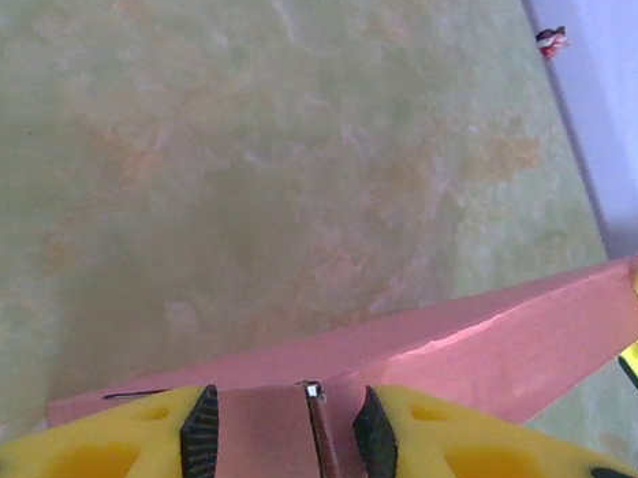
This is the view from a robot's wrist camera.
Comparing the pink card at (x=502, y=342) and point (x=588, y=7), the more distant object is point (x=588, y=7).
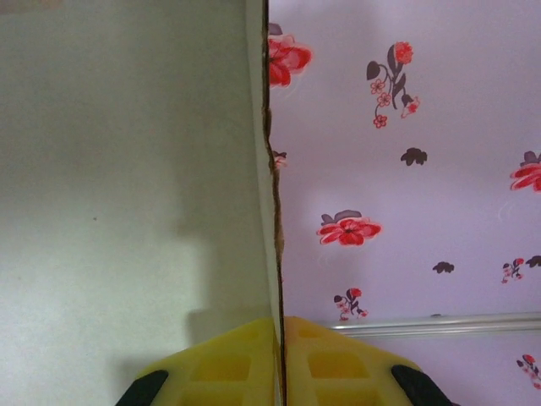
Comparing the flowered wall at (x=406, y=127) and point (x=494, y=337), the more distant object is point (x=494, y=337).
